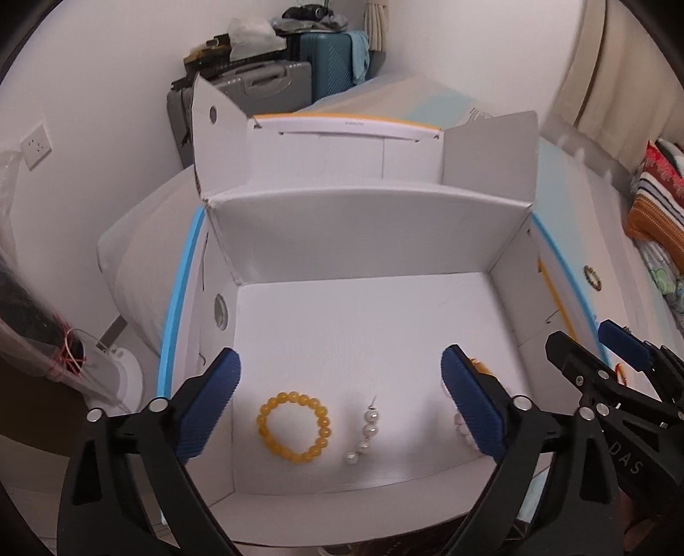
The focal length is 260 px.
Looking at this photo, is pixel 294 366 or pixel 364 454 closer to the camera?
pixel 364 454

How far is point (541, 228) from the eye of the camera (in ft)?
0.711

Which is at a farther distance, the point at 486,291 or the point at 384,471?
the point at 486,291

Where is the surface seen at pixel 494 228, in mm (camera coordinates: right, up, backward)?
(173, 59, -254)

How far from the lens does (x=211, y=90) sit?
18.6 centimetres

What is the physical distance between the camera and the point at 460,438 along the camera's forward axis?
203mm

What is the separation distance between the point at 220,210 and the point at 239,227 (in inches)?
0.96

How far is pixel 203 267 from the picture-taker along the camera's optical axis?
185 mm

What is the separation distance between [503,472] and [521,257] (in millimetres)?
286

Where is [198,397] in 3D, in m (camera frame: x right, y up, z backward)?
(-0.048, -0.039, -0.073)

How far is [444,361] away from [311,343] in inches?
6.54

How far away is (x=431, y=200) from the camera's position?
22.1 centimetres

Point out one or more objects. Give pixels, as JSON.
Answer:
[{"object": "pearl strand", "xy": [365, 431]}, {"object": "yellow beaded bracelet", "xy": [294, 427]}]

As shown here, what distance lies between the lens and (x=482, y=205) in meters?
0.228

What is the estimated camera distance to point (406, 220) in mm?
239

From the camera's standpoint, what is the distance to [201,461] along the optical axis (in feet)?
0.416

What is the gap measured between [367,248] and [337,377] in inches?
5.10

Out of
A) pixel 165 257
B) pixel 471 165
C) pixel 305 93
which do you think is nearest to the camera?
pixel 165 257
